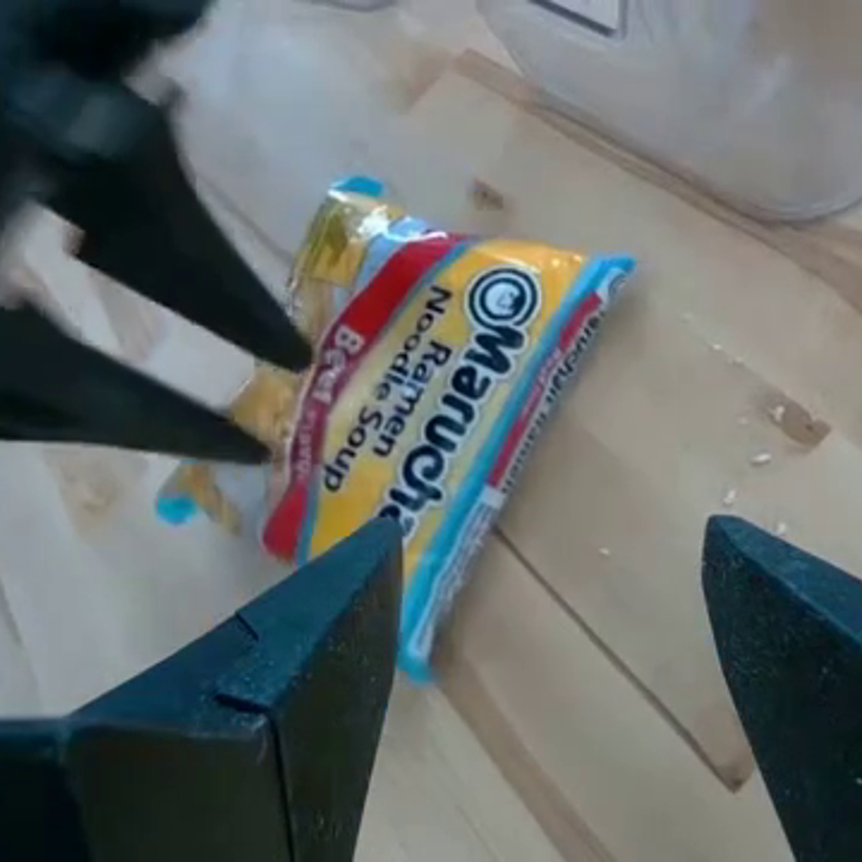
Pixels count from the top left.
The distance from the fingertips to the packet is 13.7cm.
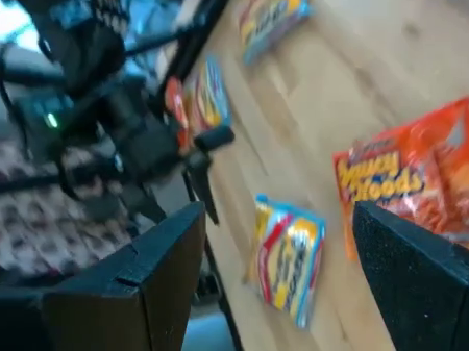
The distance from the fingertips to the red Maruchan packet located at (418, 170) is 22.8cm.
